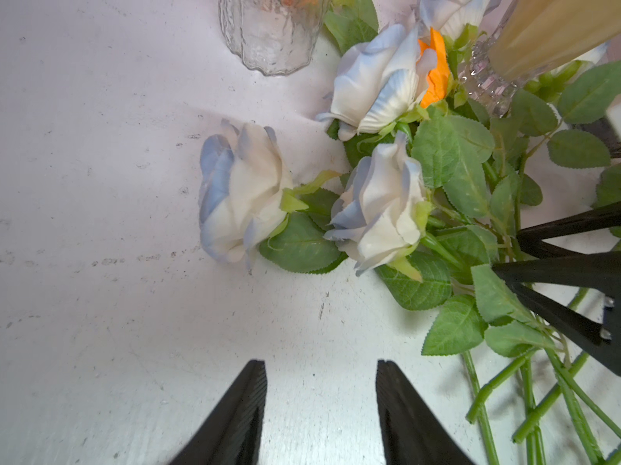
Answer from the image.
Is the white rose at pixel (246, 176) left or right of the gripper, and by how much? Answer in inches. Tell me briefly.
Something like 1.4 inches left.

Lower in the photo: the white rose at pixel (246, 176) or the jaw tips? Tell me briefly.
The jaw tips are lower in the photo.

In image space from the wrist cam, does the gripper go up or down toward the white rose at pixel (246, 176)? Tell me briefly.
Up, in the camera frame.

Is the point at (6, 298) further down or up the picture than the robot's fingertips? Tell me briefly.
In the picture, the point at (6, 298) appears further up.

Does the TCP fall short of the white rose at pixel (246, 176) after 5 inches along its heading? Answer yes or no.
no

